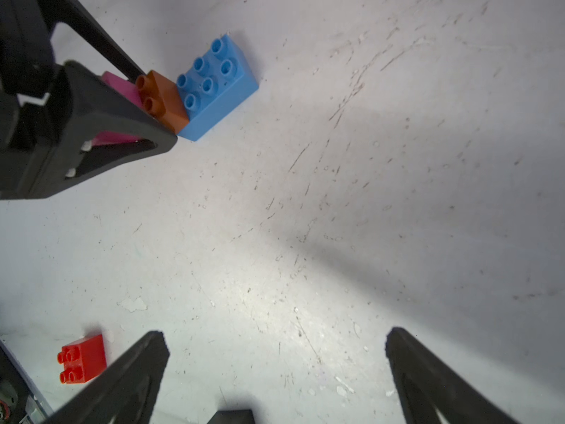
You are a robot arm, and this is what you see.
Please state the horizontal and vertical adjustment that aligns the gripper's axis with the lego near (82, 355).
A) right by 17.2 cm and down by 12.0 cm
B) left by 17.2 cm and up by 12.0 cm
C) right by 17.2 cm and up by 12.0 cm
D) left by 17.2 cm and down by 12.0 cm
D
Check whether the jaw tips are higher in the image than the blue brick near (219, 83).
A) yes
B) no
B
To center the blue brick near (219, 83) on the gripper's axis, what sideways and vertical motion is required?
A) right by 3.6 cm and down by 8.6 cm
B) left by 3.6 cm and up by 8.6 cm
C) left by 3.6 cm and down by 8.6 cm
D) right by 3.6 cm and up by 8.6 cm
B
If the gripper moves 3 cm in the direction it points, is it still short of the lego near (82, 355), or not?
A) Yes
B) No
A
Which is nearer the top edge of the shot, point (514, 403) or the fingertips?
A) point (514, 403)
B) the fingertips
B
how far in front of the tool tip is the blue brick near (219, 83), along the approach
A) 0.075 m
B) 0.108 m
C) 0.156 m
B
